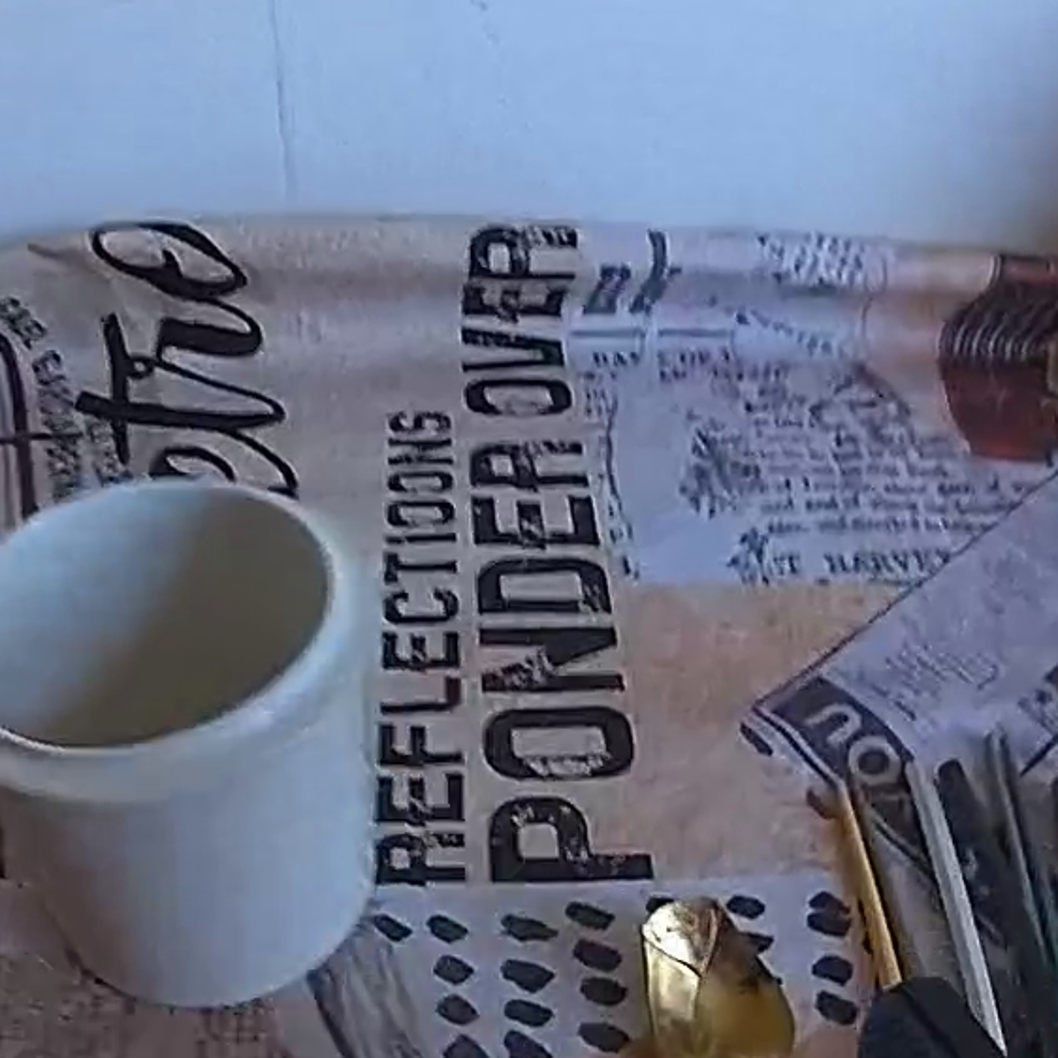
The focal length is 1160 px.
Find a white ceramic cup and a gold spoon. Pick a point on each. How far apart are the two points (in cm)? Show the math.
White ceramic cup: pixel (149, 676), depth ≈ 25.8 cm
Gold spoon: pixel (714, 1008), depth ≈ 25.0 cm
Gap across the image ≈ 14.9 cm
Depth gap = 25.8 - 25.0 = 0.8 cm
Distance = √(gap across the image² + depth gap²) = √(14.9² + 0.8²) = 14.9 cm
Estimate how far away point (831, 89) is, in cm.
39.6
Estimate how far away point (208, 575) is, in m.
0.25
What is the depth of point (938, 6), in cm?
36.6
